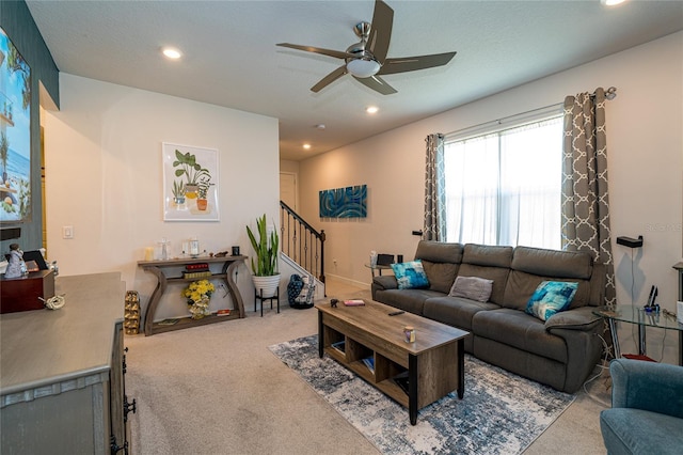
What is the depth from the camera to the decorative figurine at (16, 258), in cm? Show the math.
Edge pixels: (14, 243), (16, 278)
Real span across the line of sight ≈ 16.2 cm
Span in pixels = sqrt((16 - 14)^2 + (278 - 243)^2) = 35 px
Focal length ≈ 310 px
Depth = focal length * real span / span in pixels = 310 * 16.2 / 35 = 143.5 cm
